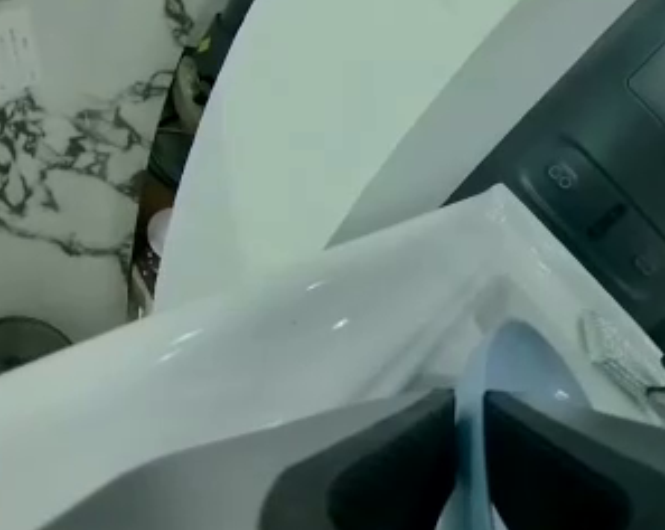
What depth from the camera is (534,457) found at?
6.9 centimetres

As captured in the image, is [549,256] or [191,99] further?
[191,99]

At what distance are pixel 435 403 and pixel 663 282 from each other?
0.644 metres

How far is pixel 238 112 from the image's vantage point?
1.059ft

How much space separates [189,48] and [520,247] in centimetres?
99.3

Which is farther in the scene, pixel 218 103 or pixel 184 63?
pixel 184 63

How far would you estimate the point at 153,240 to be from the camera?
0.617 metres

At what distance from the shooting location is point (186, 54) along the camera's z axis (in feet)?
2.829

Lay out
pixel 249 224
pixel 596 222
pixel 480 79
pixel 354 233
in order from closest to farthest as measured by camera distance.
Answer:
1. pixel 480 79
2. pixel 354 233
3. pixel 249 224
4. pixel 596 222

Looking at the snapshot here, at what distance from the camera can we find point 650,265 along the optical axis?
416 millimetres

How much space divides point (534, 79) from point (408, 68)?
16.7 centimetres

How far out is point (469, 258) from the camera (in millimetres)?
246

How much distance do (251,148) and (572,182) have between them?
1.607 feet

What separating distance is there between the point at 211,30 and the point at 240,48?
2.222ft

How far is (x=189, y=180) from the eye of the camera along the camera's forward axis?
41.6 cm

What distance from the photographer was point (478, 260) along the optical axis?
0.835 ft

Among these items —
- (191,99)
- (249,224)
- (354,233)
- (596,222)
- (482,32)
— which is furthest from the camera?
(191,99)

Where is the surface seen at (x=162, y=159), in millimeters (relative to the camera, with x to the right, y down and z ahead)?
(-449, -254, 875)

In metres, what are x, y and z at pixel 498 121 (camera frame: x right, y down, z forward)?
(0.165, -0.153, 0.302)

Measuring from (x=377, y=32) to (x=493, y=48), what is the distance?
0.081m

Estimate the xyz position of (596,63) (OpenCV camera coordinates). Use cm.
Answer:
(40.0, -33.5, 36.9)

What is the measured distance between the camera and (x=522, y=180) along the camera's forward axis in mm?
505

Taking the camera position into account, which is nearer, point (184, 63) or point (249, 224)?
point (249, 224)
